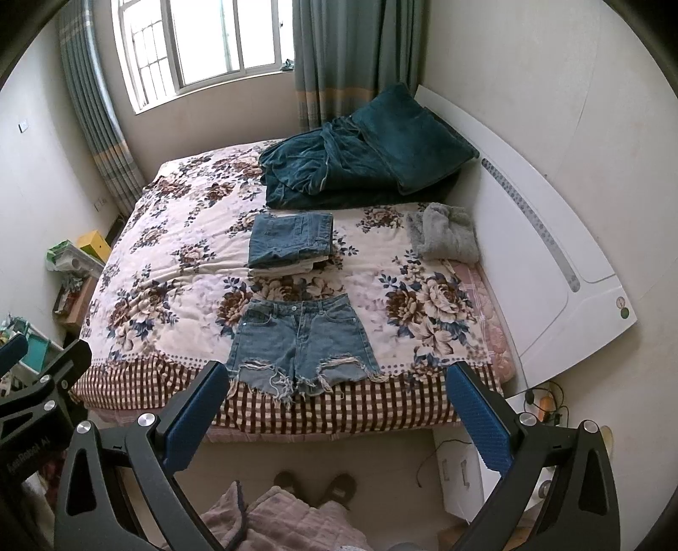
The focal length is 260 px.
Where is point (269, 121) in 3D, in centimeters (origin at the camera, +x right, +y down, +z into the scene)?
(-49.6, -123.4, 160.0)

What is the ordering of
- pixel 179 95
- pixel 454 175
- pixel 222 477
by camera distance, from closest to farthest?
pixel 222 477 < pixel 454 175 < pixel 179 95

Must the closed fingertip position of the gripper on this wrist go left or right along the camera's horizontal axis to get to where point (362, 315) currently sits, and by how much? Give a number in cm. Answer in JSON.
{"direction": "right", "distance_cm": 8.2}

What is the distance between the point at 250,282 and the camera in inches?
35.16

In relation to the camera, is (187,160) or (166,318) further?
(187,160)

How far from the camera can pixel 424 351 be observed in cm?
74.9

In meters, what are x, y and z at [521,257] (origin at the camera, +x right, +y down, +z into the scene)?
(0.656, -0.109, 0.746)

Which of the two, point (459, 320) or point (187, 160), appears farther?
point (187, 160)

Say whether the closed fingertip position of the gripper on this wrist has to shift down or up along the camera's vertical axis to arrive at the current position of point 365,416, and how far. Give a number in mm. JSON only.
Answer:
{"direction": "down", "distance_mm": 310}

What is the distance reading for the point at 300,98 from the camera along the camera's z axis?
142.1cm

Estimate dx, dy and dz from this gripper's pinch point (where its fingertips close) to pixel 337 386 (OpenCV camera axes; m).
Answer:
(0.002, 0.238, 0.559)

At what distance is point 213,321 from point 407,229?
2.728 feet

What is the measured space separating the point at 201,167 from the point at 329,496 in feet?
6.323

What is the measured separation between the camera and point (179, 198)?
3.999 feet

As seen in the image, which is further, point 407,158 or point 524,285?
point 407,158

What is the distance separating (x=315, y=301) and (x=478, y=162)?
0.917 meters

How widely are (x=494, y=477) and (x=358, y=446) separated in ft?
1.966

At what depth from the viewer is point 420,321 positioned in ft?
2.653

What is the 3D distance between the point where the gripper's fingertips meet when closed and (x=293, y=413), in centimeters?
60.1

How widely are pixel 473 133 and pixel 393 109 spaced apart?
41.6 cm

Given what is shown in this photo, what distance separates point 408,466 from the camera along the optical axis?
0.912 metres

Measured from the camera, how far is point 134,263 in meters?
0.955

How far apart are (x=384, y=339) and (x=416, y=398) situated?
205mm

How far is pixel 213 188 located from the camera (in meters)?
1.236

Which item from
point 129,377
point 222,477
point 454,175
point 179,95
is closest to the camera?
point 129,377

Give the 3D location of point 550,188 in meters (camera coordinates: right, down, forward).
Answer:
(0.693, -0.322, 0.583)

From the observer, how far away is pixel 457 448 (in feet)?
2.530
